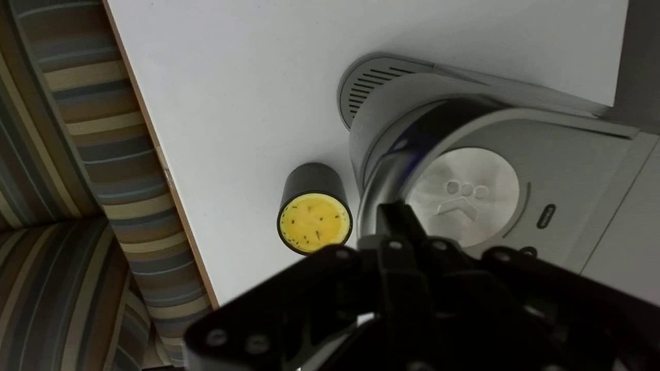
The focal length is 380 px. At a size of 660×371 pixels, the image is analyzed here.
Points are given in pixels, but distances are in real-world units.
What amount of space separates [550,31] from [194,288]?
2.182 ft

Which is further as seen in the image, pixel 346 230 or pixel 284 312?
pixel 346 230

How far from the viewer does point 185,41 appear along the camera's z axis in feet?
1.493

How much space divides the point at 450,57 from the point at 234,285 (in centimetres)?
46.3

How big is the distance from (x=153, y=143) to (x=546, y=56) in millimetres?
538

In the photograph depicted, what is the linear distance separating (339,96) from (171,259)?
0.401 m

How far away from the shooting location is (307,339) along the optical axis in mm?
107

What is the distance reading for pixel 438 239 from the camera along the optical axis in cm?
13.2

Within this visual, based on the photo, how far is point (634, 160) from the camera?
0.215 metres

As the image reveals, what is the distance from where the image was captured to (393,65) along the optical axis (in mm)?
466

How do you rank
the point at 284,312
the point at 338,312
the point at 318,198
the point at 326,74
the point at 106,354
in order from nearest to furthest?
the point at 284,312
the point at 338,312
the point at 318,198
the point at 326,74
the point at 106,354

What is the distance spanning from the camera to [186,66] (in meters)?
0.467

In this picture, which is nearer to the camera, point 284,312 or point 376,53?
point 284,312

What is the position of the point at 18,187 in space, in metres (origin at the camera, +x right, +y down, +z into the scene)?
(-0.649, 0.000, 0.790)

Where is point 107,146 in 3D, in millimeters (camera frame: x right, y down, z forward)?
(-327, -61, 557)

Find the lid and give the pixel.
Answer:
[546,159]

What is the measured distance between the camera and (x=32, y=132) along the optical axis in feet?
2.442

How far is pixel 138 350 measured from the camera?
2.176 ft
